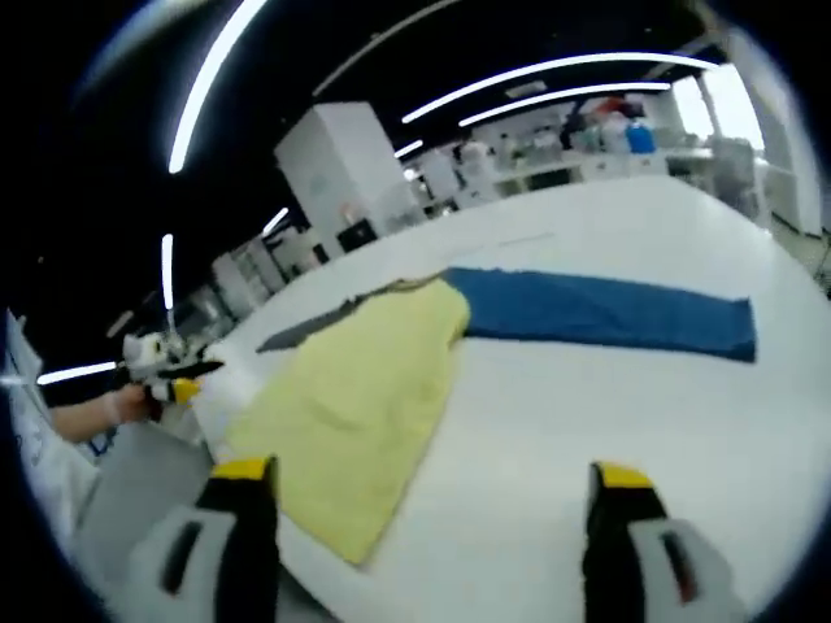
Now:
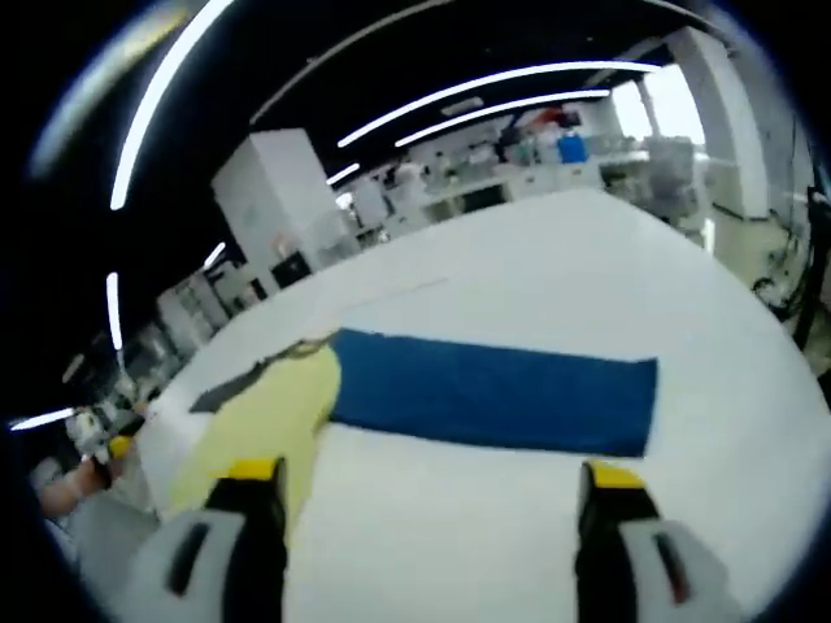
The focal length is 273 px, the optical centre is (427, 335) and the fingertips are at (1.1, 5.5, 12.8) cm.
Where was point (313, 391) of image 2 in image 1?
[434, 314]
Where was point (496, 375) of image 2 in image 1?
[623, 300]
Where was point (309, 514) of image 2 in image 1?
[448, 422]
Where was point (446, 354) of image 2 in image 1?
[573, 284]
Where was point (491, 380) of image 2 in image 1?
[619, 303]
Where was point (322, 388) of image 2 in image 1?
[447, 311]
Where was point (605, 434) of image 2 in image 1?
[722, 342]
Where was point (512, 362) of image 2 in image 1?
[636, 291]
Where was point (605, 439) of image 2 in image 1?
[723, 345]
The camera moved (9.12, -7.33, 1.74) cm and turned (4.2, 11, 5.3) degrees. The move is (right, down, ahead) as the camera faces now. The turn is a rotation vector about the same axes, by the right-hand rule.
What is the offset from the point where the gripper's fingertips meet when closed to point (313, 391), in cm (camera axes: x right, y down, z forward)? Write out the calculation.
In image 1: (434, 314)
Lens distortion: too large to triangulate
Depth by eye ~ 33.5 cm
Right of the camera ~ -15.2 cm
Down from the camera ~ 7.4 cm
From the fingertips = (right, down, depth) - fingertips = (-15.2, 7.4, 33.5) - (1.1, 5.5, 12.8) = (-16.3, 1.9, 20.7) cm
If I closed now, would that point be between the fingertips? no
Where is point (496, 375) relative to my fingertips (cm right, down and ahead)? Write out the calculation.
In image 1: (623, 300)
Lens distortion: too large to triangulate
Depth by eye ~ 24.4 cm
Right of the camera ~ 6.3 cm
Down from the camera ~ 3.7 cm
From the fingertips = (right, down, depth) - fingertips = (6.3, 3.7, 24.4) - (1.1, 5.5, 12.8) = (5.2, -1.8, 11.6) cm
If I closed now, would that point be between the fingertips? no
